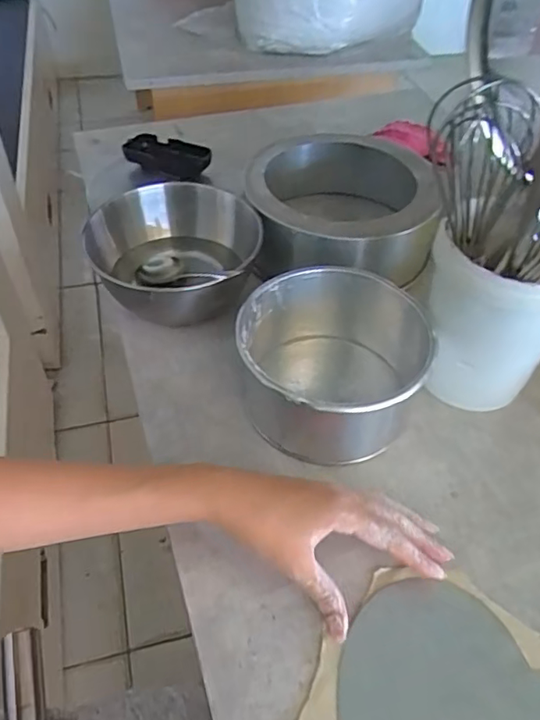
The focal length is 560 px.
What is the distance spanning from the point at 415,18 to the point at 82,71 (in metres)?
1.432

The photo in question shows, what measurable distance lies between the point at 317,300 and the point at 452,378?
132mm

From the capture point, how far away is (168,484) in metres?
0.355

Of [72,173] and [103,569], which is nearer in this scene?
[103,569]

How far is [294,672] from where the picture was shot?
1.114 feet

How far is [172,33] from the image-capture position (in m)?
1.100

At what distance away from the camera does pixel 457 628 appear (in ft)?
1.167

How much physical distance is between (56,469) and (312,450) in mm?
190

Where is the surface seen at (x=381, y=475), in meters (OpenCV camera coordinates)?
(0.086, 0.089, 0.433)

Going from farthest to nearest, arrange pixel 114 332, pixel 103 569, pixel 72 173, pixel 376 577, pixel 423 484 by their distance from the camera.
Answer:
pixel 72 173
pixel 114 332
pixel 103 569
pixel 423 484
pixel 376 577

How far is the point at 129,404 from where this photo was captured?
1.119 metres

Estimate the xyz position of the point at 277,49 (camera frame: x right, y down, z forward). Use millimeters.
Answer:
(14, -567, 1025)

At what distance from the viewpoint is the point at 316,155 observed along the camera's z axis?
0.640 metres

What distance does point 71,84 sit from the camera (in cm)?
208.6

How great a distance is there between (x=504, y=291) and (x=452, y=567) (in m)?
0.192

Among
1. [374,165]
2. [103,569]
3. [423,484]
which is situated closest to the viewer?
[423,484]

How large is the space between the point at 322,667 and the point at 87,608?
1.997 feet

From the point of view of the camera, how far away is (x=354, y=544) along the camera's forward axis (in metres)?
0.386

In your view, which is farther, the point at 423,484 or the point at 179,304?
the point at 179,304

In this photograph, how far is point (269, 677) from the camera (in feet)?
1.103

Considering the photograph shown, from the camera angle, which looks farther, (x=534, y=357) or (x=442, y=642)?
(x=534, y=357)

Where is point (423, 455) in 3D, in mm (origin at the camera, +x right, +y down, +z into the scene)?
(121, 76, 444)

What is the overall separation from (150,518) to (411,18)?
117.0 centimetres
